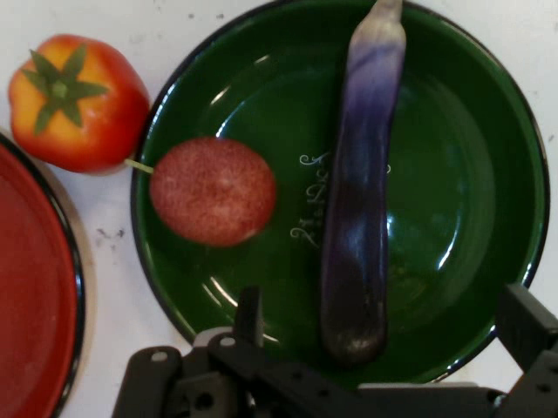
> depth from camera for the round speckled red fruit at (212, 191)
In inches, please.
Around 10.4 in
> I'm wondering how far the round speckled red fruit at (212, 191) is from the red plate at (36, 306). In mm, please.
Around 147 mm
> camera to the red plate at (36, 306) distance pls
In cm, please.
Around 32.5 cm
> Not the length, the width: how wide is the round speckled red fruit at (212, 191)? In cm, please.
Around 6.6 cm
